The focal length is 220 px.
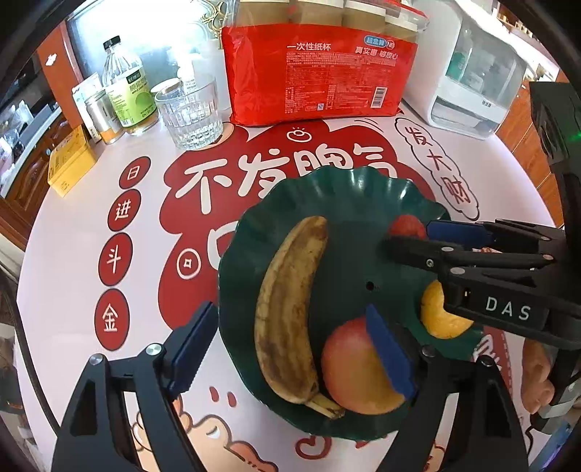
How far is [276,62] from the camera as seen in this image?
190 mm

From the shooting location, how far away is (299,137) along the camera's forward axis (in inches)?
10.71

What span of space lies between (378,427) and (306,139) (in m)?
0.32

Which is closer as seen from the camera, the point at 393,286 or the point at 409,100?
the point at 393,286

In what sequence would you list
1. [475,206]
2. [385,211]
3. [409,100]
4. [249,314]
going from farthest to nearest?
1. [409,100]
2. [475,206]
3. [385,211]
4. [249,314]

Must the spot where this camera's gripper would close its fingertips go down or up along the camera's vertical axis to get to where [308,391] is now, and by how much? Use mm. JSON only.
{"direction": "down", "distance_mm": 54}

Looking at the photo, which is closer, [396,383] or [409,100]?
[396,383]

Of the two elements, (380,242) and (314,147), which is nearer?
(380,242)

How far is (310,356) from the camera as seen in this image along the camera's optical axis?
0.13 m

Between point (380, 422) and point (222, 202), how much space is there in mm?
245

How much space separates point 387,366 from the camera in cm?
8.0

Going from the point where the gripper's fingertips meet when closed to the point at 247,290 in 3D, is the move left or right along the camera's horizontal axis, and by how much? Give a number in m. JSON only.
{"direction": "left", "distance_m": 0.031}

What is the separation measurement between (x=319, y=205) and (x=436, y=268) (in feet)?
0.40

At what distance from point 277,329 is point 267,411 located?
77 mm

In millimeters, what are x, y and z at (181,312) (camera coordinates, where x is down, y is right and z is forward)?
(57, -93, 170)

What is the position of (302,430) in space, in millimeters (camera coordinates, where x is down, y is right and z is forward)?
(119, 9, 108)

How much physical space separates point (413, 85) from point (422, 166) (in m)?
0.19

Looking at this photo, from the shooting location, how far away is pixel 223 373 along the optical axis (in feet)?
0.49

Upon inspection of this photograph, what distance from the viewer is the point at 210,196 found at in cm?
22.4

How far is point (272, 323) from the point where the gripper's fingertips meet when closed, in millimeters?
17

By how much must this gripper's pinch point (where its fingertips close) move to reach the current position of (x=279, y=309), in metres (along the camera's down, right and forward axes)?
(0.005, -0.006, 0.006)

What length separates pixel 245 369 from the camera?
0.422ft

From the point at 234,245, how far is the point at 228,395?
121 mm

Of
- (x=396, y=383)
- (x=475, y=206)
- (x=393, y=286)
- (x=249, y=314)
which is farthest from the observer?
(x=475, y=206)

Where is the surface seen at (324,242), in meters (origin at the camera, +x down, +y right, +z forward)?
(-0.003, 0.027, 0.170)

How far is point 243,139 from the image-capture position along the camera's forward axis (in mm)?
269

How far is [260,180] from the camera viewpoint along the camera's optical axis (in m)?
0.23
